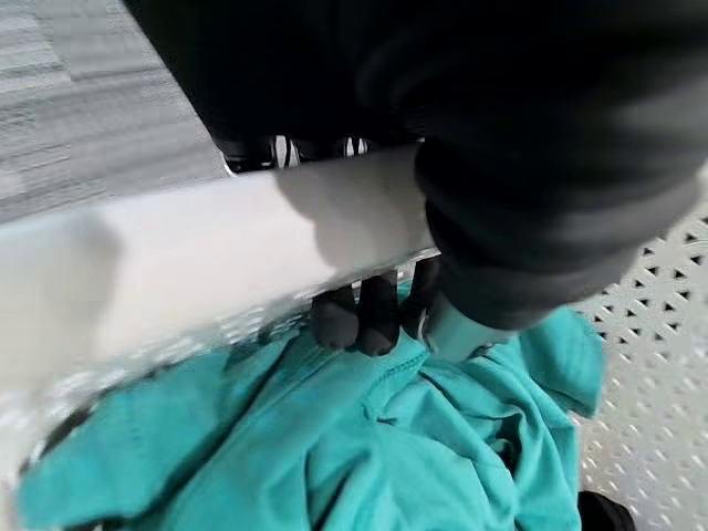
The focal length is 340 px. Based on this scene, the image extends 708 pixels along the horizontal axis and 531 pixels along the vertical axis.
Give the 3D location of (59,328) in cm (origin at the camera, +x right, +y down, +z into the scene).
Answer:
(-5.5, 0.8, 6.4)

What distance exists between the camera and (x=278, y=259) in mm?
79

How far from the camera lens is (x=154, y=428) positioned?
115 mm

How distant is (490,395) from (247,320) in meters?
0.132

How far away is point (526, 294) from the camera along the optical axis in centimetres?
6.8

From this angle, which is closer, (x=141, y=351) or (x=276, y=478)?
(x=141, y=351)

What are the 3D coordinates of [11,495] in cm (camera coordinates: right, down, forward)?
(-8.6, 5.1, 8.3)

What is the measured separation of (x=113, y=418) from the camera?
0.350 ft

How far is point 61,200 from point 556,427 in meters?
0.729

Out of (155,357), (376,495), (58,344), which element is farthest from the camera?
(376,495)

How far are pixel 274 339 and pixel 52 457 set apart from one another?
7.2 centimetres

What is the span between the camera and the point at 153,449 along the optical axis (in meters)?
0.112

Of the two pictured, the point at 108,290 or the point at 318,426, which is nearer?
the point at 108,290

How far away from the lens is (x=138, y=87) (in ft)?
2.216

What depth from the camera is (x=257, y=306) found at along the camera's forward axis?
8.5 centimetres

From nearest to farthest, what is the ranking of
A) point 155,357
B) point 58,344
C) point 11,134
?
1. point 58,344
2. point 155,357
3. point 11,134

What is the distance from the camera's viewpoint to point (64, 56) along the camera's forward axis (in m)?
0.612

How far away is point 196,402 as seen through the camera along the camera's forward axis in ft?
0.411

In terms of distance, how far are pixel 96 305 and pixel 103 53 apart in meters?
0.860

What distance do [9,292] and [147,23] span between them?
5.2 centimetres

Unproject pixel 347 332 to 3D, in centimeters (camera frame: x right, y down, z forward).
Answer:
(-0.5, 1.6, 11.6)

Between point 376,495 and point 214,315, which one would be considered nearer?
point 214,315

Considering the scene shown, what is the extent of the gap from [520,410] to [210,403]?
0.148 metres
